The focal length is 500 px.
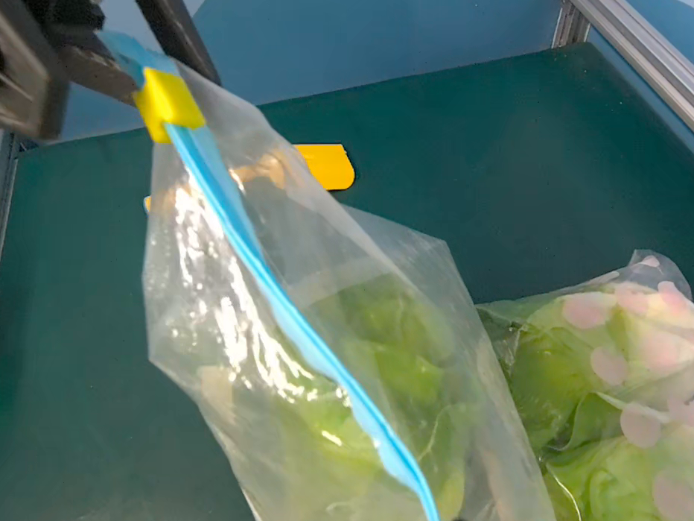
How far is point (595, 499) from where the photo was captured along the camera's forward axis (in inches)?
10.50

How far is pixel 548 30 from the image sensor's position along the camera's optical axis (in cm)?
72.1

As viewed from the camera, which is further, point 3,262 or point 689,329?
point 3,262

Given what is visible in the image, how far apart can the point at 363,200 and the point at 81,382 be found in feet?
0.970

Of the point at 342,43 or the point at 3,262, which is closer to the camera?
the point at 3,262

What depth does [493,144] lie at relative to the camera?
574 millimetres

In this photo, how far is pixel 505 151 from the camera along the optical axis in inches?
22.25

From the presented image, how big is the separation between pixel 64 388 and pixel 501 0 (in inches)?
25.84

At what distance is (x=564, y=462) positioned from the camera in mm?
284

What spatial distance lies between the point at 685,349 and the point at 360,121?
1.412 feet

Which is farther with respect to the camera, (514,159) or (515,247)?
(514,159)

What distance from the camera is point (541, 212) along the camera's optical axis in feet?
1.662

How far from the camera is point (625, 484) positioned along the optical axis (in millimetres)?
267

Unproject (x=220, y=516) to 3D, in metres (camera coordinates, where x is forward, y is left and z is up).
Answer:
(0.366, 0.087, -0.168)

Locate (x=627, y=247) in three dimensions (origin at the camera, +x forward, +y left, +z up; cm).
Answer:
(46.7, -28.3, 1.3)

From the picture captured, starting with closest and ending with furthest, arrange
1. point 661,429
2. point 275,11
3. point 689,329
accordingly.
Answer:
1. point 661,429
2. point 689,329
3. point 275,11

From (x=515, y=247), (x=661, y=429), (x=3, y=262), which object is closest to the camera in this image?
(x=661, y=429)

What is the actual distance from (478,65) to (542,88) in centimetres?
9.5

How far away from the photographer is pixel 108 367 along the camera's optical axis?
0.448m

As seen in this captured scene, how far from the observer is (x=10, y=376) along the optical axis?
0.453m

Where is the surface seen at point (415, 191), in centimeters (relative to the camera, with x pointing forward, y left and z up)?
(54.0, -7.8, 7.1)

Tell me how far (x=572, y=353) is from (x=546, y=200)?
0.241 meters

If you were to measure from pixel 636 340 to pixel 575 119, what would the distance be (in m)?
0.360
